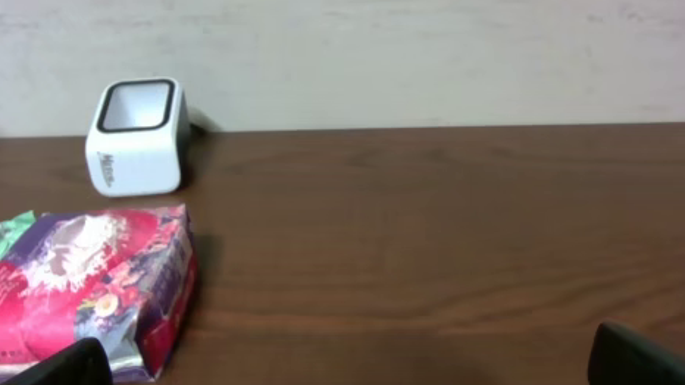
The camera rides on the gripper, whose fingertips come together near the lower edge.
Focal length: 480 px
the white barcode scanner at (140, 131) left or right of hand	Left
the white barcode scanner at (140, 131) z distance from camera	46.4 cm
